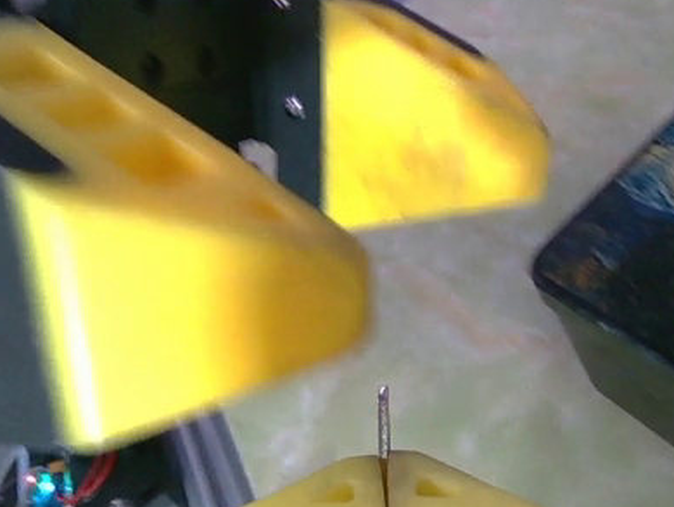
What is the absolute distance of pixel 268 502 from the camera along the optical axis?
79mm

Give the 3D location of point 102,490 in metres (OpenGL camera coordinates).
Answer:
(-0.143, -0.145, -0.426)

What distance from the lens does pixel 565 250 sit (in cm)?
25.8

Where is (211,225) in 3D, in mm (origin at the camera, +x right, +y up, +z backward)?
(-14, 3, -74)

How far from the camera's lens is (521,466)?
0.305 m

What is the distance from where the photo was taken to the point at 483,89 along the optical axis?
140mm

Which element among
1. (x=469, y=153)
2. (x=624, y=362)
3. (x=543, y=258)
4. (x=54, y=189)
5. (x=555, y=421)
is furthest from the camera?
(x=555, y=421)

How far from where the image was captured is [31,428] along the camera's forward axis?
0.282ft

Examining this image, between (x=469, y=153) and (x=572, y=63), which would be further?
(x=572, y=63)

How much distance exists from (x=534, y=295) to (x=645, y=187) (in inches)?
4.51

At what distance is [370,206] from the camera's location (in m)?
0.162

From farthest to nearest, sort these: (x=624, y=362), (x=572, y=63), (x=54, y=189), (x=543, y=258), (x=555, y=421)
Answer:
(x=572, y=63)
(x=555, y=421)
(x=543, y=258)
(x=624, y=362)
(x=54, y=189)

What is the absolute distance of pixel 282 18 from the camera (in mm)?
159

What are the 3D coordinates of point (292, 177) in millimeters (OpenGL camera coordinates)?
(-11, 20, -175)

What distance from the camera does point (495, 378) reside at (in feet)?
1.120

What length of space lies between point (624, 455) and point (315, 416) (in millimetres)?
170

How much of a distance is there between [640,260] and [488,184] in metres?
0.126

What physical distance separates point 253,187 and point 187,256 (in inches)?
0.54

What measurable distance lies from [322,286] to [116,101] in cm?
3.8

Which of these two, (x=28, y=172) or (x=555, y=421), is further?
(x=555, y=421)

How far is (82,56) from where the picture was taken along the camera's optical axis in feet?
0.320

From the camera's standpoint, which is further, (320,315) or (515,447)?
(515,447)

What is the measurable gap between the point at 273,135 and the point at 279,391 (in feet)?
0.876
